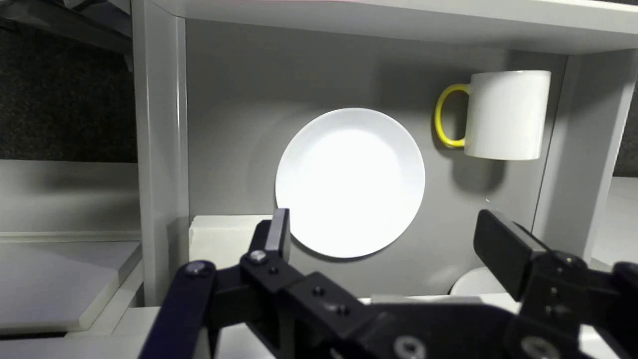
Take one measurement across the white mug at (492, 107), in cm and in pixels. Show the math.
True span: about 9.7 cm
Opposite edges: (492, 72), (492, 159)
Apparent span = 159 - 72 = 87 px
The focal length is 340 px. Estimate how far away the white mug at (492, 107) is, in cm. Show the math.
Distance = focal length * true span / apparent span = 340 * 9.7 / 87 = 37.9 cm
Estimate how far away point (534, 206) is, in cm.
49.4
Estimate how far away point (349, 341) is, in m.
0.073
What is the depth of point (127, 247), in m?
0.426
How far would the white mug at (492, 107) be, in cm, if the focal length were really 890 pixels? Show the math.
Distance = focal length * true span / apparent span = 890 * 9.7 / 87 = 99.2 cm
